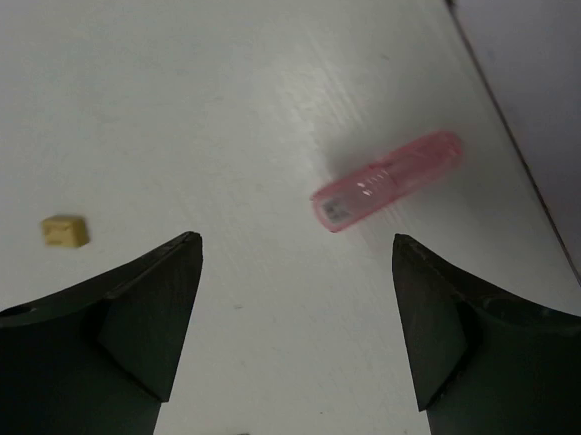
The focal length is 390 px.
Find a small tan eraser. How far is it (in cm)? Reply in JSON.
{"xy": [64, 230], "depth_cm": 29.8}
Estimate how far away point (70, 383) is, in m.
0.070
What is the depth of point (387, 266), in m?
0.236
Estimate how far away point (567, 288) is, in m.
0.206
